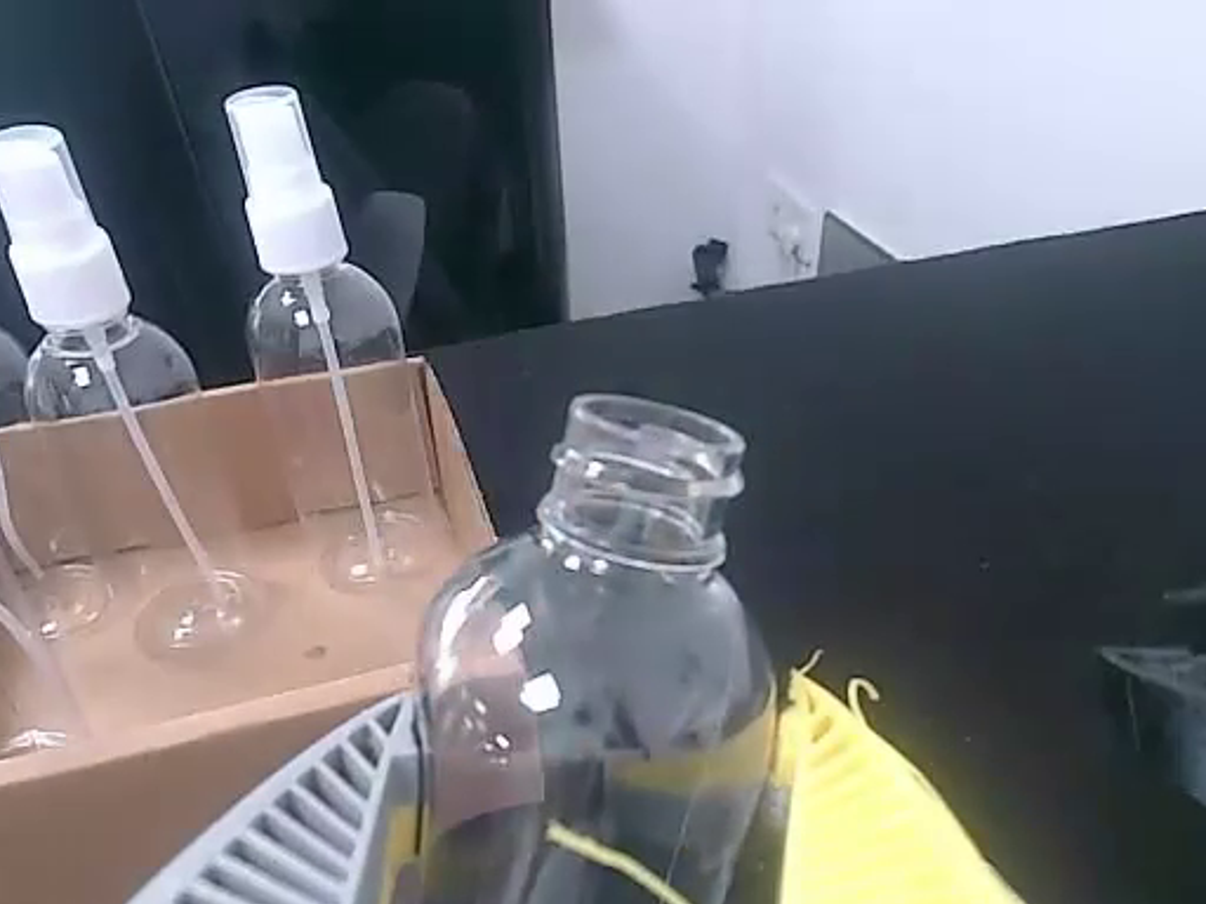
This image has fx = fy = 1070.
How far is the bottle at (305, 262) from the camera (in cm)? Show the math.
Actual span ≈ 14.0 cm
Opposite edges: (262, 88), (384, 574)
Span in pixels = √((384 - 262)² + (574 - 88)²) = 501 px
Depth = focal length × actual span / span in pixels = 1070 × 14.0 / 501 = 29.9 cm
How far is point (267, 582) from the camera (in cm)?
34.1
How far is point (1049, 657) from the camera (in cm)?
30.7
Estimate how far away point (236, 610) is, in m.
0.330
